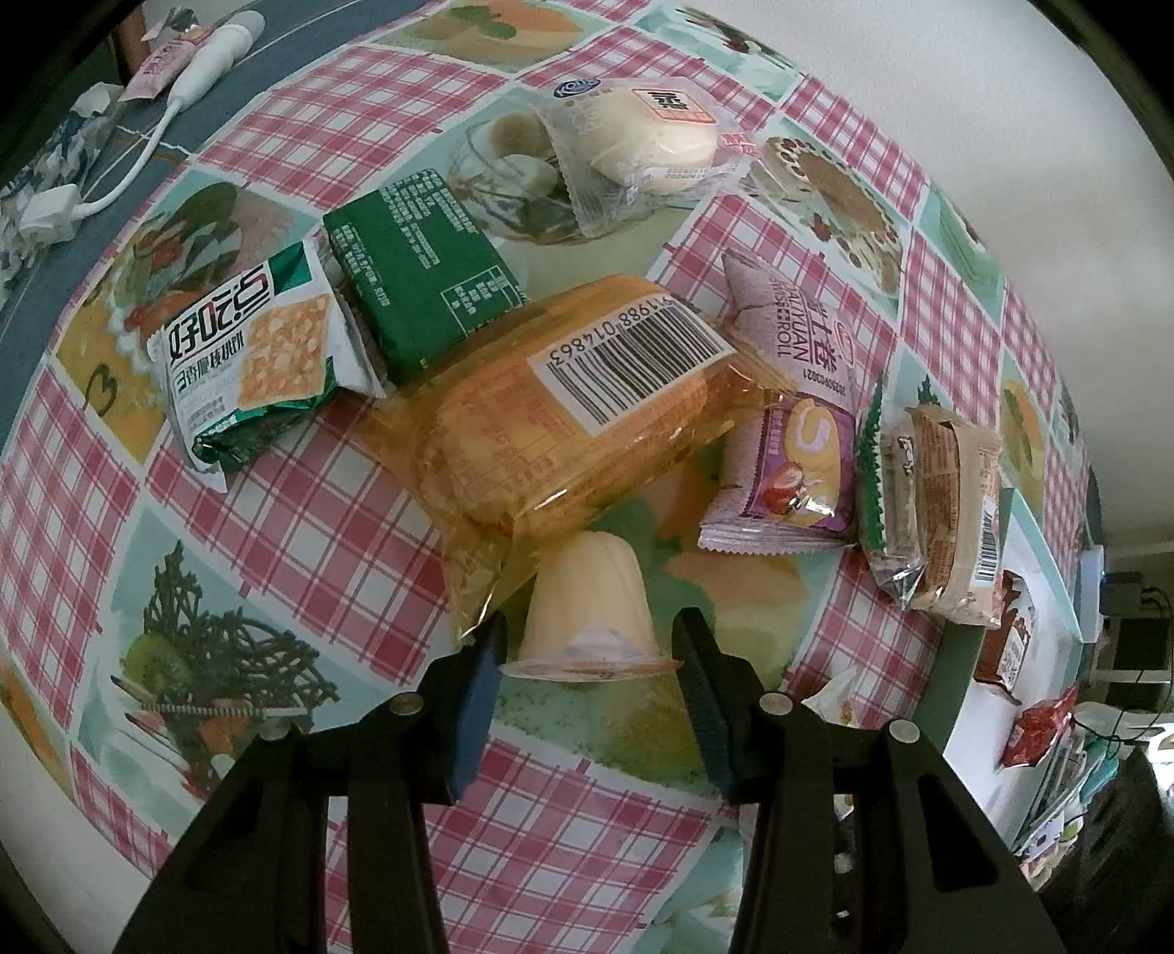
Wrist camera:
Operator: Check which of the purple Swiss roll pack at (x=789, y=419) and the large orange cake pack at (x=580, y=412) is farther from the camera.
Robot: The purple Swiss roll pack.
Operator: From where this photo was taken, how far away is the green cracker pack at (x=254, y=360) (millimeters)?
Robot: Approx. 93 millimeters.
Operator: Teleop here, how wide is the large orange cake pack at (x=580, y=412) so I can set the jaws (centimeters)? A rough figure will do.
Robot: Approx. 6 centimeters.
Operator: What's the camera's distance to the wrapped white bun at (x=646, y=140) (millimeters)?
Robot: Approx. 123 millimeters.
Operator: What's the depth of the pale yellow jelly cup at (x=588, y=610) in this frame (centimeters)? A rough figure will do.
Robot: Approx. 10 centimeters.
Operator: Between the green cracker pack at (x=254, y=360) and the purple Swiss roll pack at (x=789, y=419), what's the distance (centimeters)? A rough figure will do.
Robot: Approx. 15 centimeters.
